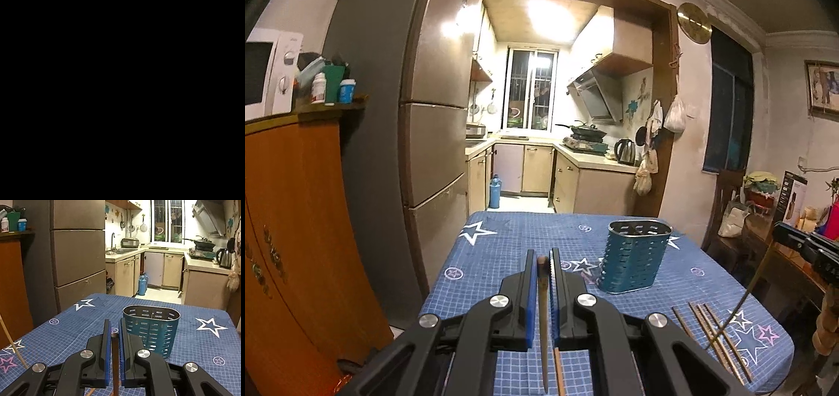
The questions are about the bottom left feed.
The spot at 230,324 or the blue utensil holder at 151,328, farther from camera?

the spot at 230,324

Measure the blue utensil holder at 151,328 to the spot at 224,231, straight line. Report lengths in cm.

~204.3 cm

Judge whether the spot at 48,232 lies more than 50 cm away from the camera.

yes

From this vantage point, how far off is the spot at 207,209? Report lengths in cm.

~160.2 cm

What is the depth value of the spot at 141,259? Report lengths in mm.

~2947 mm

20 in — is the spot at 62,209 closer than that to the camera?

no

